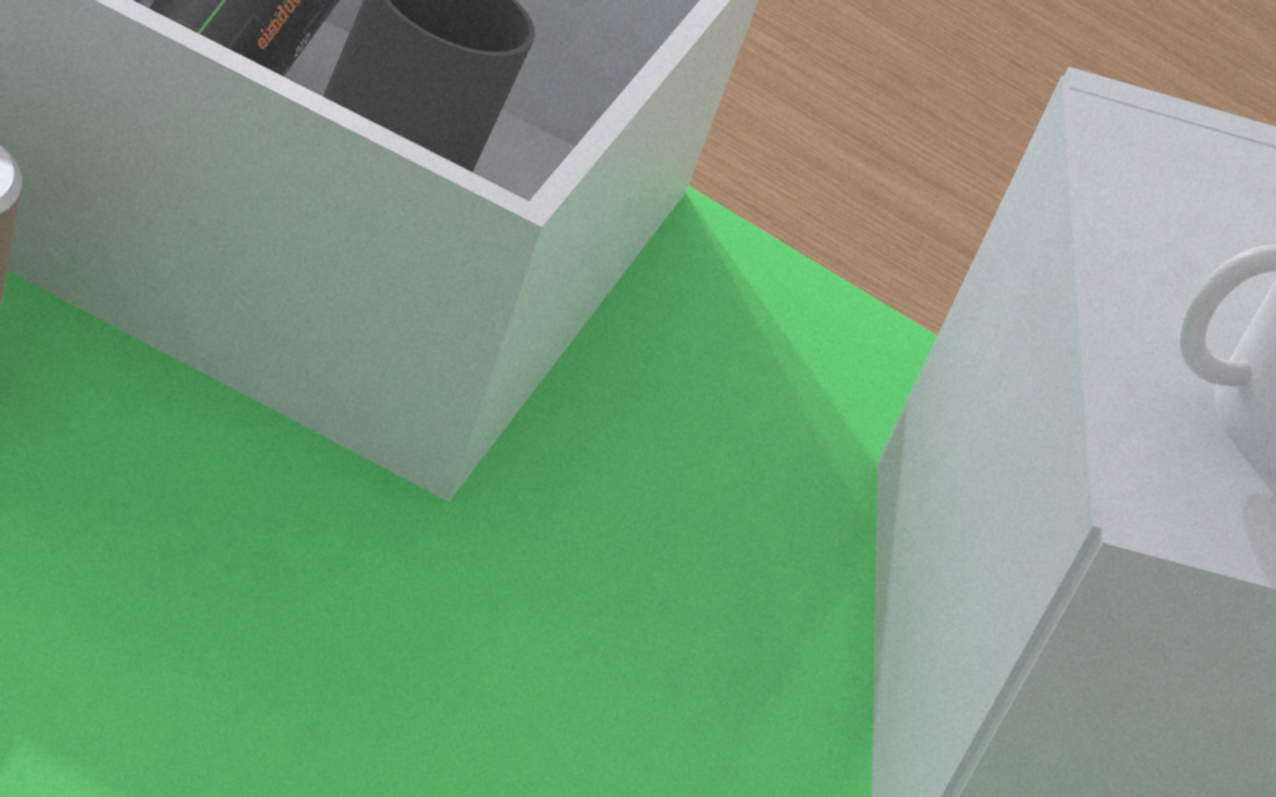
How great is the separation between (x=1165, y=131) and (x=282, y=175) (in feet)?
1.282

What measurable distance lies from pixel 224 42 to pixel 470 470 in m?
0.245

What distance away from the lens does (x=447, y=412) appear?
1.262m

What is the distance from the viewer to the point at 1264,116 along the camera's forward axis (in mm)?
3337

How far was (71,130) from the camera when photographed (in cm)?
125.7

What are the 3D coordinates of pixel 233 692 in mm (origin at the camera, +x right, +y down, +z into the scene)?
(-171, 124, 1173)

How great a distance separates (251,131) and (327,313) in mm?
93

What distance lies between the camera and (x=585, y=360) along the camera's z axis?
1393mm

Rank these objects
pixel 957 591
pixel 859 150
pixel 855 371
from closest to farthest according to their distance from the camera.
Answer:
pixel 957 591 < pixel 855 371 < pixel 859 150

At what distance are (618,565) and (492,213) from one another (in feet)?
0.642

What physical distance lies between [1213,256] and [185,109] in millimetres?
450

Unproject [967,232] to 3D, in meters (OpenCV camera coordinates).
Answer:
(0.354, -0.178, 2.989)

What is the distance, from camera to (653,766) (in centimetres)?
120.9

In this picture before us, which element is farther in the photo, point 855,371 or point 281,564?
point 855,371

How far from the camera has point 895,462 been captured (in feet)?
4.460

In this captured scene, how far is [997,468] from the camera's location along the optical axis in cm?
117.1

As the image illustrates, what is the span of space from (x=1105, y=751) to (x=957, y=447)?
0.663ft

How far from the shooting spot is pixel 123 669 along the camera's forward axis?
116.5cm

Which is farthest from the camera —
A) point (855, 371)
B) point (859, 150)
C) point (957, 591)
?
point (859, 150)

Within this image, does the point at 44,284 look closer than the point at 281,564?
No

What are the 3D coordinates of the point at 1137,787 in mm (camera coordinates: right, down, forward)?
(198, 154, 1099)

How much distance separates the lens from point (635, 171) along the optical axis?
1336 mm
